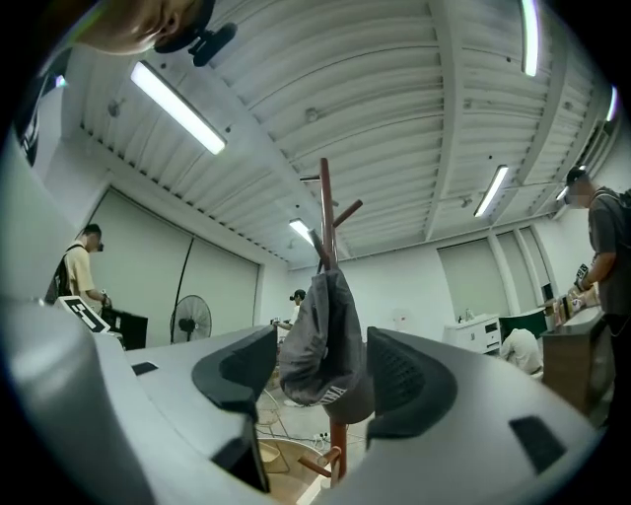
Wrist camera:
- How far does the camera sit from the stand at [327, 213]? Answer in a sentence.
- It's about 0.46m away.
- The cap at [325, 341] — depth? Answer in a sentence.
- I'd estimate 0.24m.
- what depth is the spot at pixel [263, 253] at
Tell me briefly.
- Maybe 5.07m.
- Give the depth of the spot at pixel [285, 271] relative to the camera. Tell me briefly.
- Roughly 6.00m.
